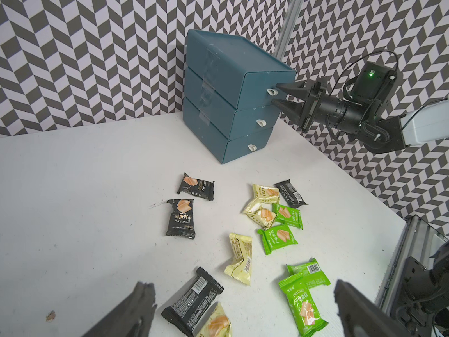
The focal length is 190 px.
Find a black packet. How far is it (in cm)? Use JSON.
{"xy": [199, 187], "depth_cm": 44.2}
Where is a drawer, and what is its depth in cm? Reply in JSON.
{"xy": [236, 68], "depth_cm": 38.3}
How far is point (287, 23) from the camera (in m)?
0.71
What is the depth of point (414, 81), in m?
0.53
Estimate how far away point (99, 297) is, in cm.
27.2
